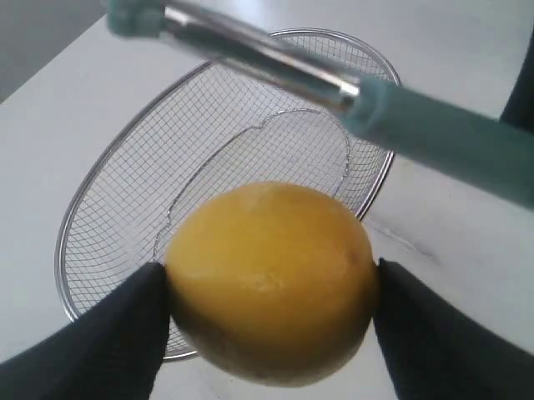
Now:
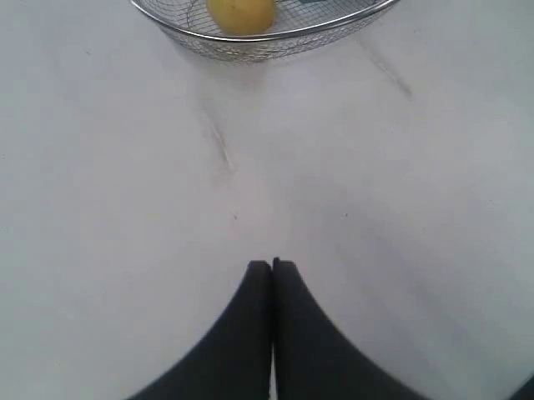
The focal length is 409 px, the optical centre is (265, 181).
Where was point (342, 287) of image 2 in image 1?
out of view
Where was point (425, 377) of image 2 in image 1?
out of view
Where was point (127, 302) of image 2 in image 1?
out of view
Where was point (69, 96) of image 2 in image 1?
out of view
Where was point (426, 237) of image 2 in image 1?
out of view
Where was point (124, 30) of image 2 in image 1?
hidden
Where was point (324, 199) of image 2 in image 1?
out of view
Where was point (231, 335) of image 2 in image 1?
on the gripper
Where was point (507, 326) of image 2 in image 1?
out of view
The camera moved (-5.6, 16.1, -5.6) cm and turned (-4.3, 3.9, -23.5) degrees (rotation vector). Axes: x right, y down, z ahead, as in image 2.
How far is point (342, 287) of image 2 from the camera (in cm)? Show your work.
In image 1: out of view, so can't triangulate
Depth by eye ≈ 27.7 cm
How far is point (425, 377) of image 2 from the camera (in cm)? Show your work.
In image 1: out of view, so can't triangulate
Depth by eye ≈ 25.0 cm
